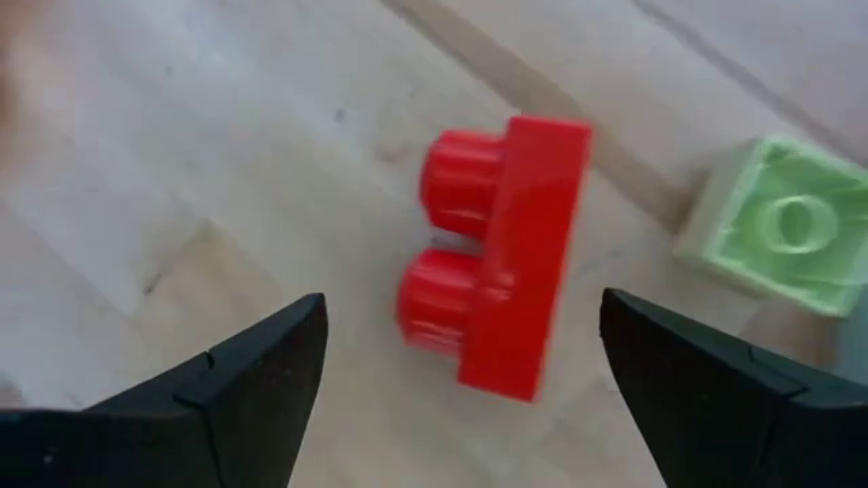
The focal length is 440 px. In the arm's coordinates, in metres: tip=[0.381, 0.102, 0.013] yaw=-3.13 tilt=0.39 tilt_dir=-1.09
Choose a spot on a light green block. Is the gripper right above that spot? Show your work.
Light green block: at (779, 222)
Spot straight below the gripper: (474, 315)
Offset right in the picture ~ 0.070 m
Offset up in the picture ~ 0.022 m
Picture right, in the arm's axes = (cos(yaw), sin(yaw)) = (cos(-3.13), sin(-3.13)) = (-1.000, -0.012)
Picture up, in the arm's axes = (-sin(yaw), cos(yaw)) = (0.012, -1.000)
Move = offset right * picture right + offset up * picture up = 0.070 * (-1.000, -0.012) + 0.022 * (0.012, -1.000) = (-0.070, -0.023) m
New position = tip + move = (0.381, 0.102) + (-0.070, -0.023) = (0.311, 0.079) m
Length of the move = sqrt((-0.070)**2 + (-0.023)**2) = 0.074 m
Lined up (within 0.02 m)? 0.074 >= 0.02, so no
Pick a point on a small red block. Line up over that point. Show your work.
Small red block: at (502, 277)
Spot straight below the gripper: (474, 315)
Offset right in the picture ~ 0.007 m
Offset up in the picture ~ 0.011 m
Picture right, in the arm's axes = (cos(yaw), sin(yaw)) = (cos(-3.13), sin(-3.13)) = (-1.000, -0.012)
Picture up, in the arm's axes = (-sin(yaw), cos(yaw)) = (0.012, -1.000)
Move = offset right * picture right + offset up * picture up = 0.007 * (-1.000, -0.012) + 0.011 * (0.012, -1.000) = (-0.007, -0.011) m
New position = tip + move = (0.381, 0.102) + (-0.007, -0.011) = (0.374, 0.091) m
Length of the move = sqrt((-0.007)**2 + (-0.011)**2) = 0.013 m
Lined up before the move (within 0.02 m)? 0.013 < 0.02, so yes
